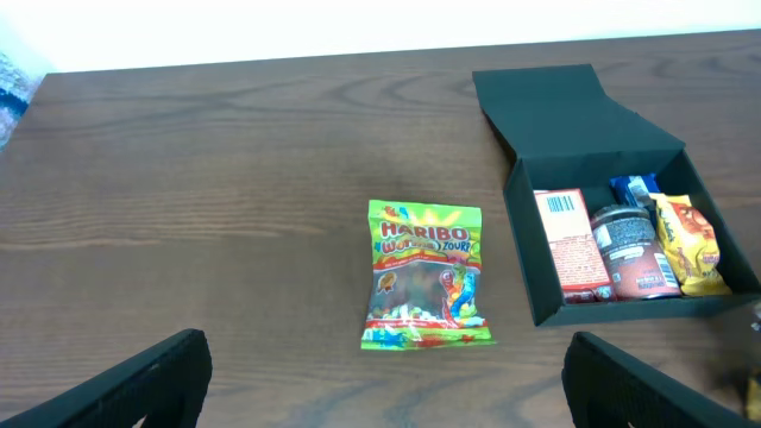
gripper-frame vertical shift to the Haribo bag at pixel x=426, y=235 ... down 15.4 cm
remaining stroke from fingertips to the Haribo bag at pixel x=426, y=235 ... 33.4 cm
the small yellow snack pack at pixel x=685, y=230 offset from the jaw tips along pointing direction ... 28.3 cm
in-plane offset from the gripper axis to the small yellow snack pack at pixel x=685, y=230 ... right 31.6 cm, then down 11.8 cm
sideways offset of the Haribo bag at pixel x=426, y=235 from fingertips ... right 5.1 cm
